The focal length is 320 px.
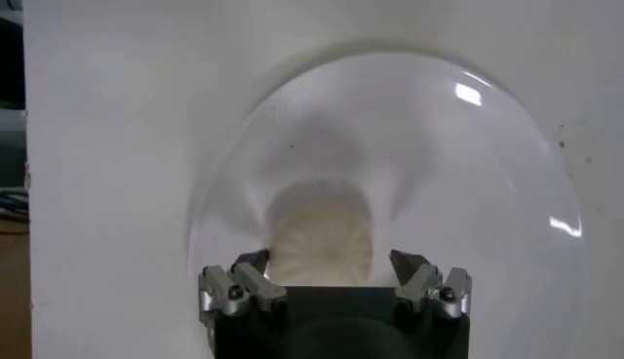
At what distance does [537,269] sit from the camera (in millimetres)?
281

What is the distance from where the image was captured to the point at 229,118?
25.1 cm

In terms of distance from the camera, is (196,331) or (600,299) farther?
(600,299)

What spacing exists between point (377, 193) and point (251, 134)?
0.368 ft

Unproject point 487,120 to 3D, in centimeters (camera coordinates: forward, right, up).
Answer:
(25.9, 14.0, 4.9)

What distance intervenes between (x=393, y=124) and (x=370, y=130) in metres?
0.019

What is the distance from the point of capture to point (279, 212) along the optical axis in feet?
0.825

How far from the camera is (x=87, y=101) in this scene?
239mm

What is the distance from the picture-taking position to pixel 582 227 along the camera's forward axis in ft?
0.921

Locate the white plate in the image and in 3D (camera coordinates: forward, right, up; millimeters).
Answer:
[507, 117], at (255, 154, 51)

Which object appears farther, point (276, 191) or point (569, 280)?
point (569, 280)

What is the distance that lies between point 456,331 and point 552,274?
21.1 cm

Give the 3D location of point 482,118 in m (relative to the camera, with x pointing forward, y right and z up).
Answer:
(0.259, 0.136, 0.051)

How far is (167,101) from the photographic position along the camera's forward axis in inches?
9.66

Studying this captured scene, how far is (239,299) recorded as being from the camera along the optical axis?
0.141 m

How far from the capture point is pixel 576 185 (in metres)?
0.294

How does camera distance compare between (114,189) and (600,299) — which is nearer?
(114,189)

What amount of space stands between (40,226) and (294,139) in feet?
0.649
